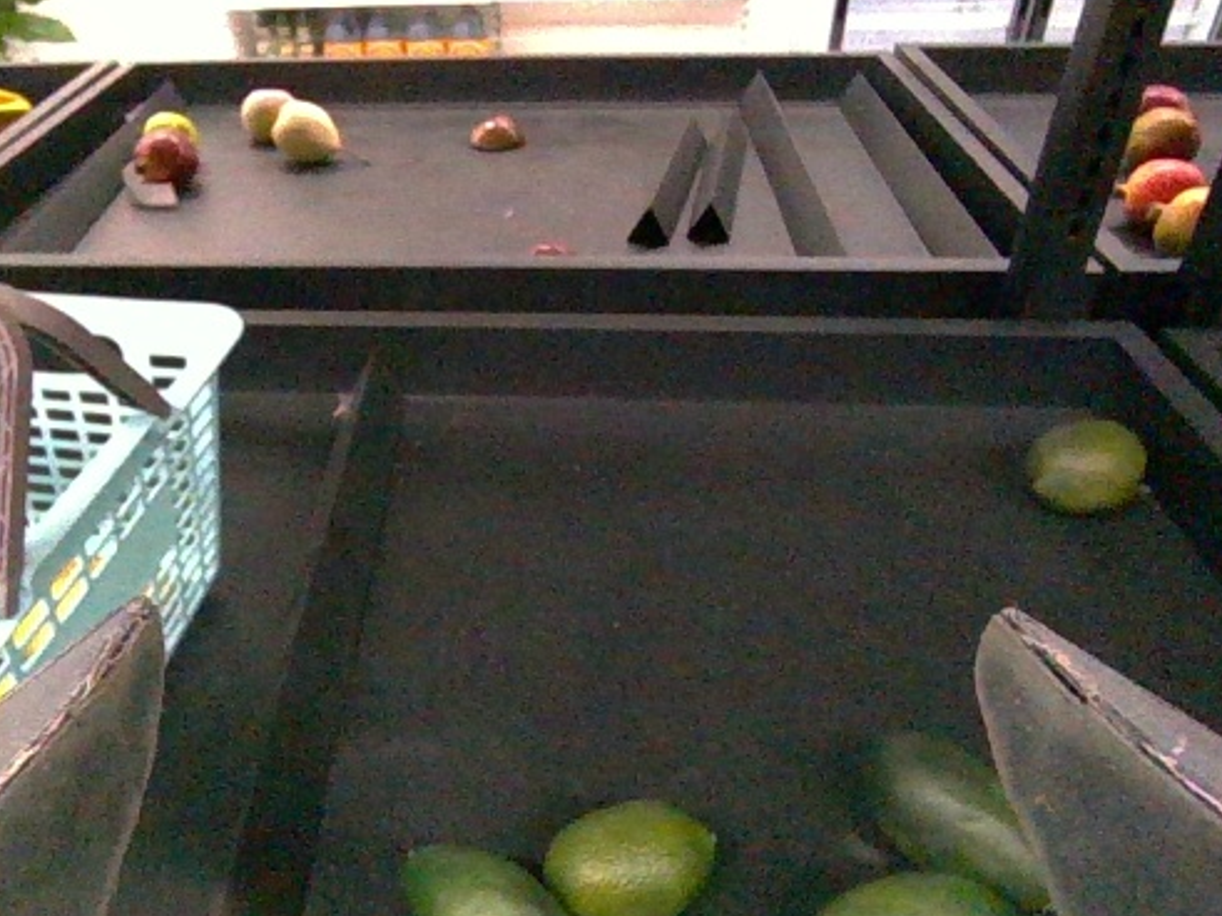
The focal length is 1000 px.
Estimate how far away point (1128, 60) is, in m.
0.718
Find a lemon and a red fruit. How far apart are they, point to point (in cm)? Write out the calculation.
Lemon: at (628, 864), depth ~ 45.9 cm
Red fruit: at (180, 158), depth ~ 119.5 cm
Difference across the image ~ 68.1 cm
Depth difference = 119.5 - 45.9 = 73.6 cm
Total distance = sqrt(difference across the image**2 + depth difference**2) = sqrt(68.1**2 + 73.6**2) = 100.3 cm
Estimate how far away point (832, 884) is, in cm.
48.6
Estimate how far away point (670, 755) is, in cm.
56.1
